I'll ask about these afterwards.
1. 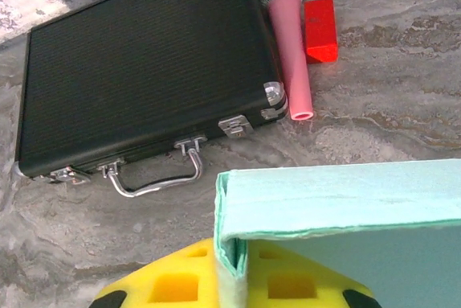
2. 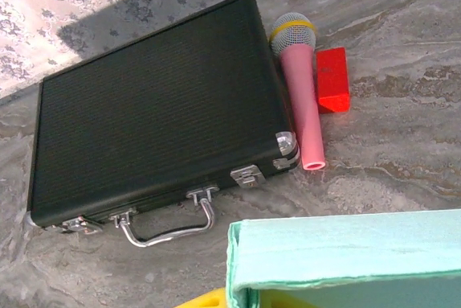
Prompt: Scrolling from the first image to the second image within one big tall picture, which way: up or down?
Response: Up

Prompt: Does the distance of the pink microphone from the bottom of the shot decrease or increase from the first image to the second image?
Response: Decrease

